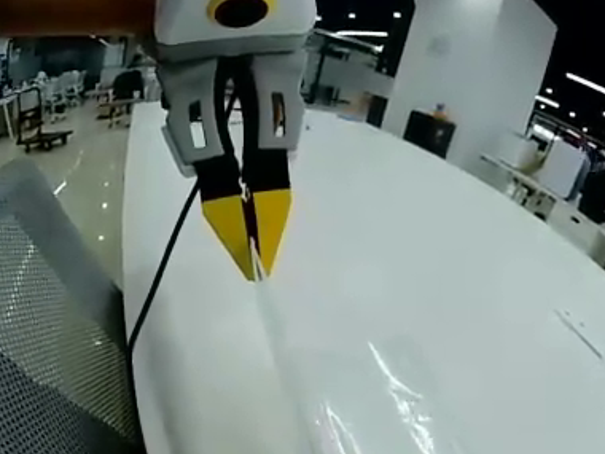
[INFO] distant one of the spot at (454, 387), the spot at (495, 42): The spot at (495, 42)
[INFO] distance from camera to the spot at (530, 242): 28.3 in
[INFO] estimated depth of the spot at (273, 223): 7.0 in
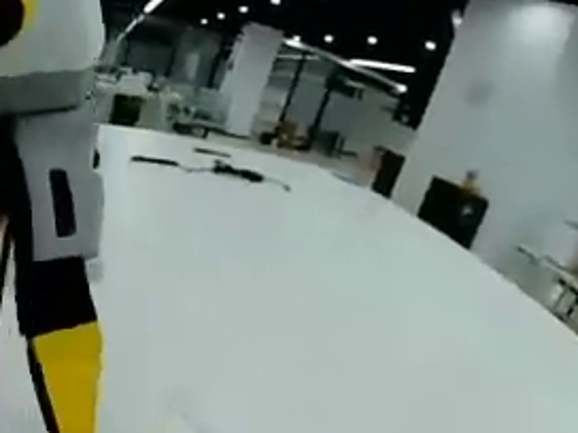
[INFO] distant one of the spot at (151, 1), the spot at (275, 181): The spot at (151, 1)
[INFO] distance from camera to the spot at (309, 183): 56.3 in
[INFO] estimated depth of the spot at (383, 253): 36.3 in
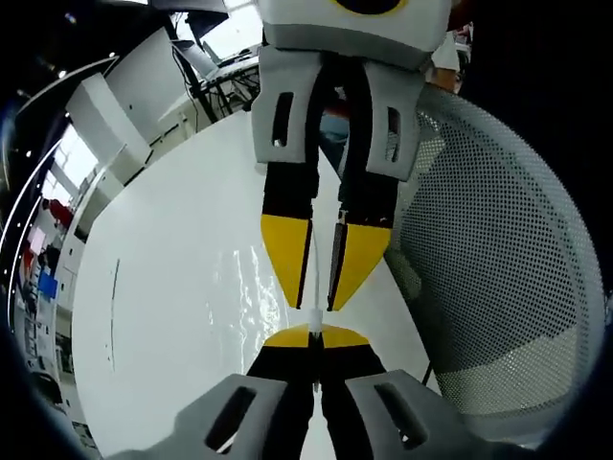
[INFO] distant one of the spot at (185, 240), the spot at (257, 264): The spot at (185, 240)
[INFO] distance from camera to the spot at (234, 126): 20.3 in
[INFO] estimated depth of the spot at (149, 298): 10.4 in
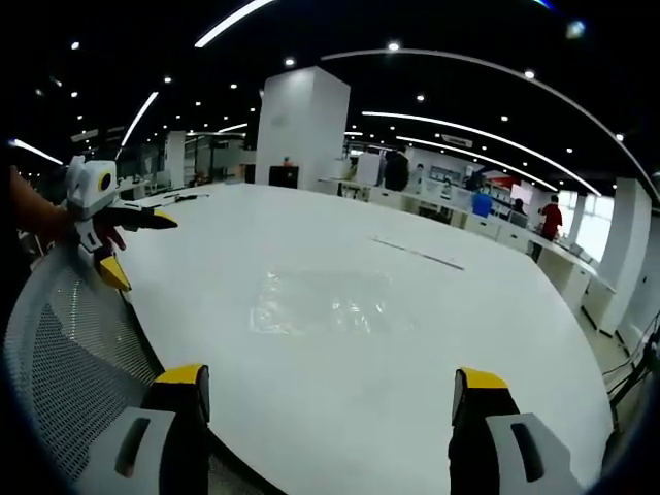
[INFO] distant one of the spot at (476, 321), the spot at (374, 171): The spot at (374, 171)
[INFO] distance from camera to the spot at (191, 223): 24.2 in
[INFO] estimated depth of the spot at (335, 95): 95.5 in
